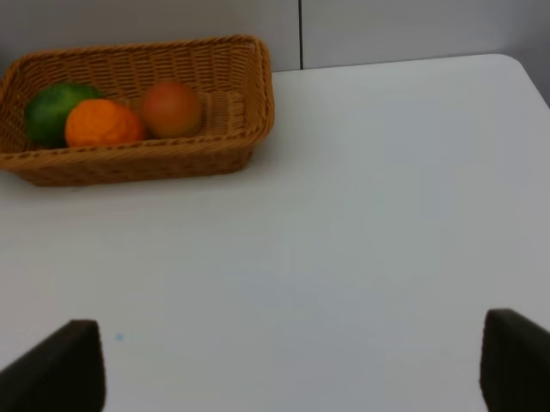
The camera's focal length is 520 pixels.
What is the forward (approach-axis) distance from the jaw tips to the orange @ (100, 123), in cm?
It's 38.9 cm.
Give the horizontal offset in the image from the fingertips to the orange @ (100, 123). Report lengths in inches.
My estimate is 6.1 in to the left.
